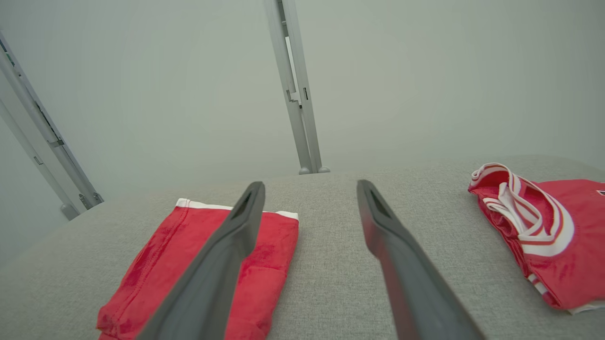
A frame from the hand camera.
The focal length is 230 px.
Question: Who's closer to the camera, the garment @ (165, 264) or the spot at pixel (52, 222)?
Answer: garment @ (165, 264)

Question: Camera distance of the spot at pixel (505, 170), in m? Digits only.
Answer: 0.275

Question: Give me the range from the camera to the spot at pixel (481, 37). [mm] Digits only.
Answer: 548

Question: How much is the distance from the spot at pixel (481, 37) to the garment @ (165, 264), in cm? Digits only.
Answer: 77.8

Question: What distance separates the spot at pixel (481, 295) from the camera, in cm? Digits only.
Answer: 19.8

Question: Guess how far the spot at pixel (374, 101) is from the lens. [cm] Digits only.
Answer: 66.3

